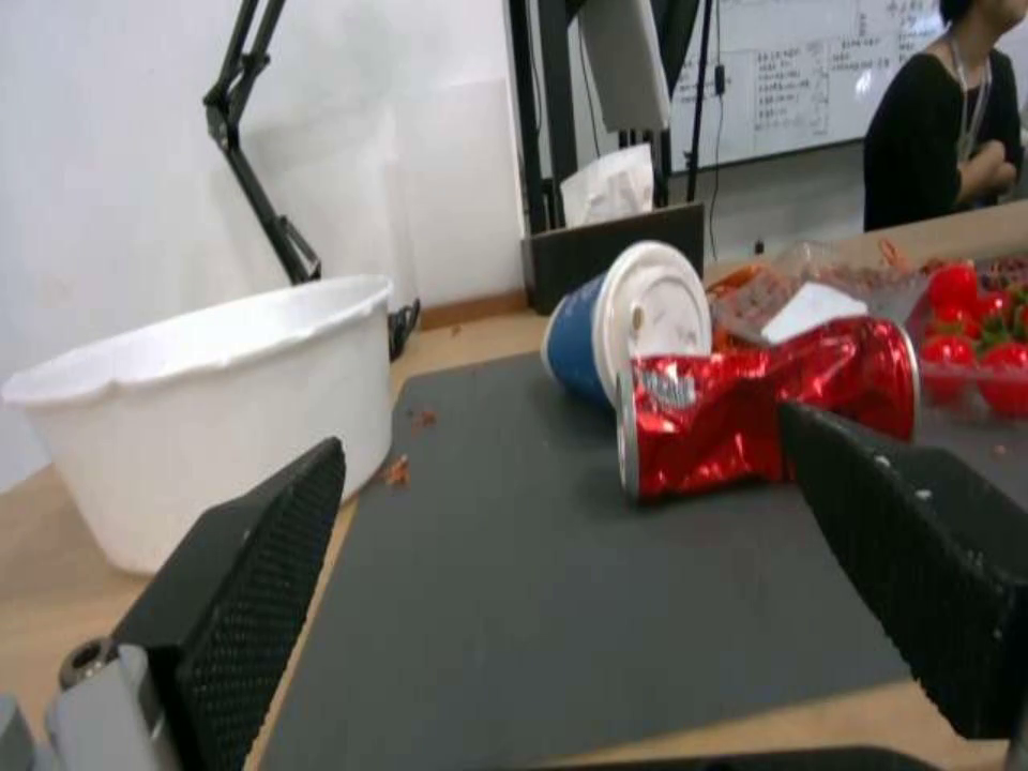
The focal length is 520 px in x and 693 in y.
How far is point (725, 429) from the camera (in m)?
0.261
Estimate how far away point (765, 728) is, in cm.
16.2
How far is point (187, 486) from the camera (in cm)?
27.7
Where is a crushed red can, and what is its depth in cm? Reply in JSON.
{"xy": [697, 416], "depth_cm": 25.6}
